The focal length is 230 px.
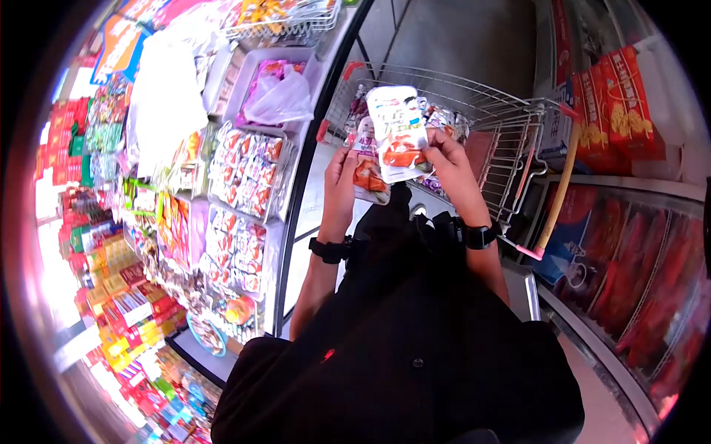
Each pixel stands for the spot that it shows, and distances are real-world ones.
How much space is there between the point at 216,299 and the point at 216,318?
0.111 meters

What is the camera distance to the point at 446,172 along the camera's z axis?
28.5 cm

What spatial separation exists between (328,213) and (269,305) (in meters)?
0.749

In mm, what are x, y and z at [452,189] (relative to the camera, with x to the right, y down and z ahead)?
(131, -46, 288)

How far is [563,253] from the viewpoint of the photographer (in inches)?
27.76

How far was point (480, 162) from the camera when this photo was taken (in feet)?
2.248

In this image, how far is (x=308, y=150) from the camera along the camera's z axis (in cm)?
75.5

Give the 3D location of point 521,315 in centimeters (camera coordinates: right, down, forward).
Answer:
(77.4, 43.9, 79.3)

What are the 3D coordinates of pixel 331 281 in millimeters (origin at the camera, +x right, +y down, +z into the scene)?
(-42, 102, 383)

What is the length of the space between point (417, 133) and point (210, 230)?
812 millimetres

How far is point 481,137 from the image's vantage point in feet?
2.393

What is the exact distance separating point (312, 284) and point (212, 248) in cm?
64.1

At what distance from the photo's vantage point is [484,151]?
0.684 m

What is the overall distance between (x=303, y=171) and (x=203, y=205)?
1.446 ft

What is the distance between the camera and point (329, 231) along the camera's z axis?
36.1 centimetres

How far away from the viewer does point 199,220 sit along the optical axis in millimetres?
756

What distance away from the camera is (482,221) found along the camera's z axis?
28.6 centimetres

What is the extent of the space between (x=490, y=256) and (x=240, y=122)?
0.800 metres
